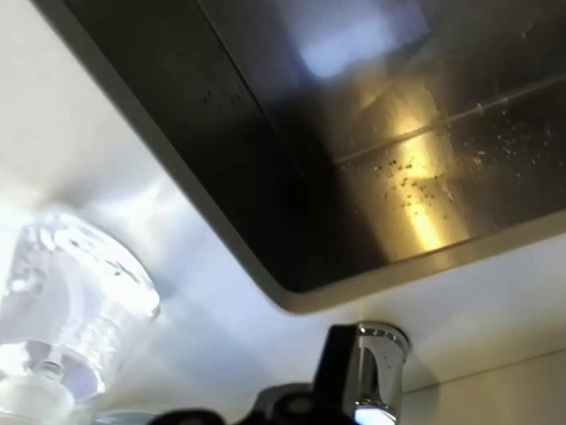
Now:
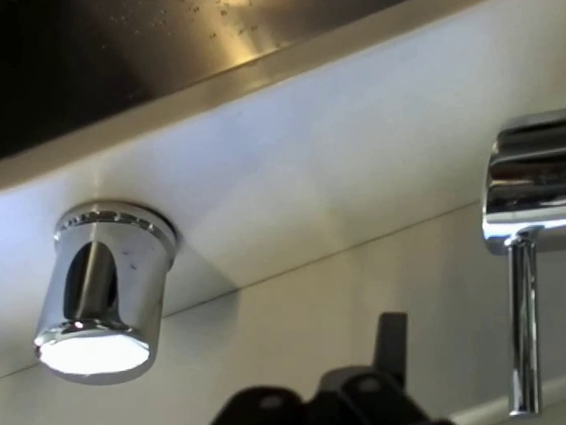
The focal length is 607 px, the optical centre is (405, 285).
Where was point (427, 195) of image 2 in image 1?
out of view
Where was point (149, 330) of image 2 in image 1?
[396, 408]
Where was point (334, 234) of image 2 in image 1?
[514, 350]
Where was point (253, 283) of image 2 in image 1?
[450, 380]
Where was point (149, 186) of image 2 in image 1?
[399, 313]
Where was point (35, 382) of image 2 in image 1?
out of view
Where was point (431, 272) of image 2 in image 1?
out of view
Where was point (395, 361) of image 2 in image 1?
on the gripper
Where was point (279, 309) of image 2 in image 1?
[469, 401]
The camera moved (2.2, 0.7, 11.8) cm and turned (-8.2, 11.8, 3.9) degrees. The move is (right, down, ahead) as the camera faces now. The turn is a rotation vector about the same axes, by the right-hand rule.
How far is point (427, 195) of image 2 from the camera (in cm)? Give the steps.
Match in image 1: out of view, so can't triangulate
Estimated depth ≈ 28.0 cm
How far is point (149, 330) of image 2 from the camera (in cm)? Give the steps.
Match in image 1: (396, 408)
Lens distortion: small
Corrected for the turn = (396, 408) rotated by (8.2, -11.8, -3.9) degrees = (276, 326)
Parallax in x = 276 − 149 = 127 px
Pixels from centre = 276 − 405 = -129 px
Depth = (focal length × move right − pixels from centre × move ahead) ÷ parallax = (607 × 2.2 − (-129) × 11.8) ÷ 127 = (1335.4 − (-1522.2)) ÷ 127 = 2857.6 ÷ 127 = 22.5 cm
